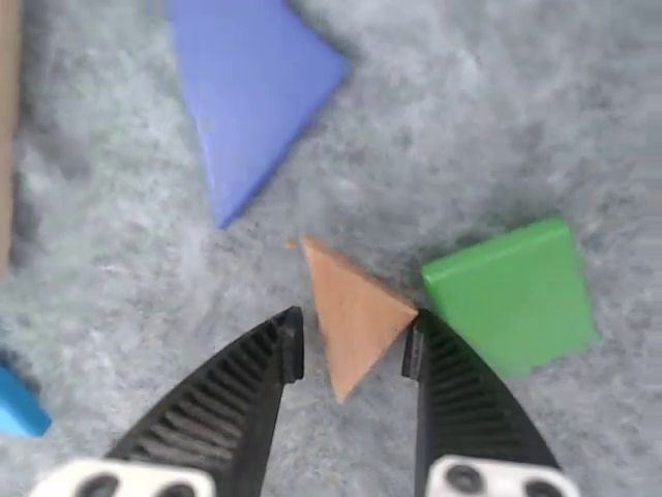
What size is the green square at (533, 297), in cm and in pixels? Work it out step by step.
Physical size ~ 3.4 cm
Edge pixels: (453, 327), (582, 279)
Size in pixels = sqrt((582 - 453)**2 + (327 - 279)**2) = 138 px
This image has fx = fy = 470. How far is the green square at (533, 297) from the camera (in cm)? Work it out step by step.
Depth = focal length * physical size / size in pixels = 470 * 3.4 / 138 = 11.6 cm
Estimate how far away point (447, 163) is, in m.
0.113
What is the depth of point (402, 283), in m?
0.124
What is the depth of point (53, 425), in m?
0.137
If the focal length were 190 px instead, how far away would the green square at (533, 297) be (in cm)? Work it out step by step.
Depth = focal length * physical size / size in pixels = 190 * 3.4 / 138 = 4.7 cm
